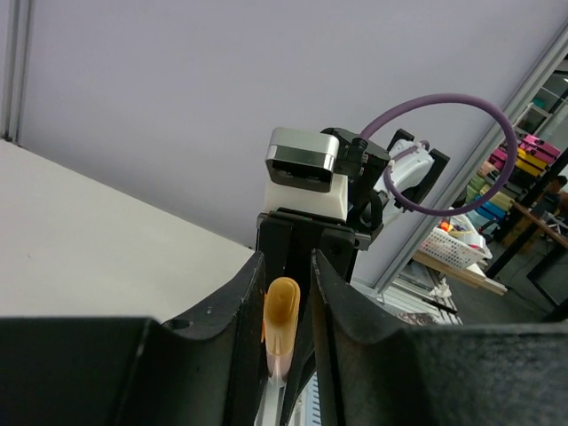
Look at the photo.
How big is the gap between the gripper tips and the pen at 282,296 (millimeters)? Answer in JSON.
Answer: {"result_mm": 18}
